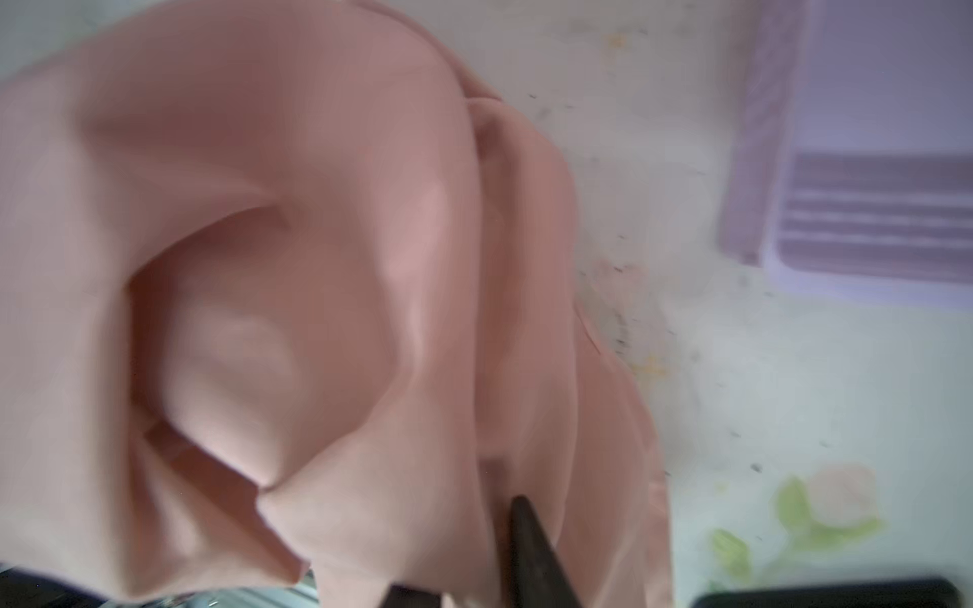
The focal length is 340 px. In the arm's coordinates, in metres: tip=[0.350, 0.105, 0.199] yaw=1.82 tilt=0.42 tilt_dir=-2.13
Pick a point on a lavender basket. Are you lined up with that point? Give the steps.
Lavender basket: at (868, 184)
Going straight down, the gripper lands at: (544, 349)
Error right in the picture ≈ 0.184 m
Error up in the picture ≈ 0.108 m
Picture right, in the arm's axes = (cos(yaw), sin(yaw)) = (cos(1.82), sin(1.82)) = (-0.247, 0.969)
Picture up, in the arm's axes = (-sin(yaw), cos(yaw)) = (-0.969, -0.247)
Move = error right × picture right + error up × picture up = 0.184 × (-0.247, 0.969) + 0.108 × (-0.969, -0.247) = (-0.150, 0.152) m
Goal = tip + move = (0.350, 0.105) + (-0.150, 0.152) = (0.200, 0.257) m
Distance to move = √((-0.150)² + 0.152²) = 0.214 m
Lined up (within 0.02 m)? 0.214 ≥ 0.02, so no
